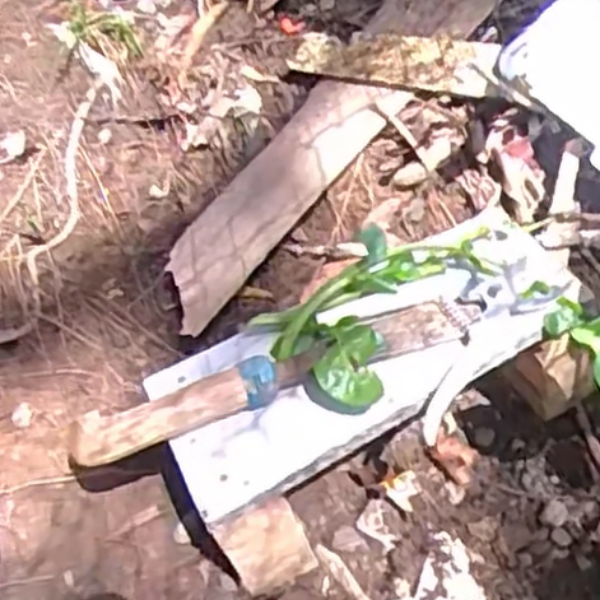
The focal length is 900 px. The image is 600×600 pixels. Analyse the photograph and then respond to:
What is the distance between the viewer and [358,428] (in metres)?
0.555

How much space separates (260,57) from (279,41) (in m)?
0.031

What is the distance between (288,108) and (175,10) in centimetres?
18.3

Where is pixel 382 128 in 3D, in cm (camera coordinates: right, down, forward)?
(7.5, -15.7, 81.2)

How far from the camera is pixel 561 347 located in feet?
1.962

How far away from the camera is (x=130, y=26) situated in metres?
0.885

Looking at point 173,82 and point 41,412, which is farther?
point 173,82

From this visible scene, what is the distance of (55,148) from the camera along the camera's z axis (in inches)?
31.72

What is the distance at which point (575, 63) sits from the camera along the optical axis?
0.790 m

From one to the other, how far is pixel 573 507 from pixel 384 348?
0.607ft

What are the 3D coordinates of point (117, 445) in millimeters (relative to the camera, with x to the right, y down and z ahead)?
(-110, 88, 553)

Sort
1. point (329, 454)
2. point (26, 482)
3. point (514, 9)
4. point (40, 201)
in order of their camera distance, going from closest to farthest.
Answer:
1. point (329, 454)
2. point (26, 482)
3. point (40, 201)
4. point (514, 9)

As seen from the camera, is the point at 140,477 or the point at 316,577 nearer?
the point at 316,577

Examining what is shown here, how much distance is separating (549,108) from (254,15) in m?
0.299

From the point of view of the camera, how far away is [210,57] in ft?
2.776

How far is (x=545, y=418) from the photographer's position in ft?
2.105

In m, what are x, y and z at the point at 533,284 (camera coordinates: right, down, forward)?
(0.154, -0.010, 0.590)

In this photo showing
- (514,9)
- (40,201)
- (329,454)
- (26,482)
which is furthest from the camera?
(514,9)

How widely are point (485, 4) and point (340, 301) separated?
1.423 ft

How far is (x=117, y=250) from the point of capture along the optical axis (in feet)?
2.629

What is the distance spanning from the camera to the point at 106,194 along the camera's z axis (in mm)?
812

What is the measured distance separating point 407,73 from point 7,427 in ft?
1.517
